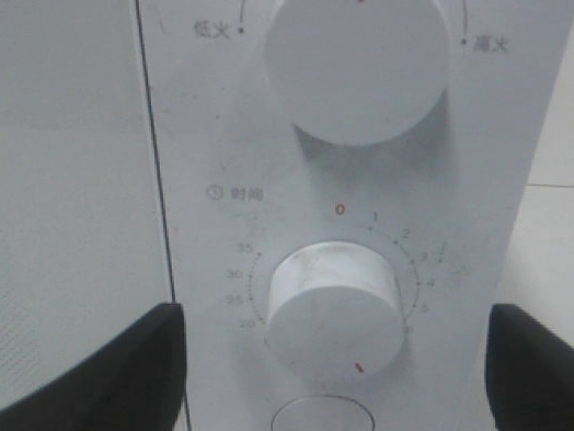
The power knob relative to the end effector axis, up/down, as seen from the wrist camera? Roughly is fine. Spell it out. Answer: Up six centimetres.
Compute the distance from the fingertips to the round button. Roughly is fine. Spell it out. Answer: Nine centimetres.
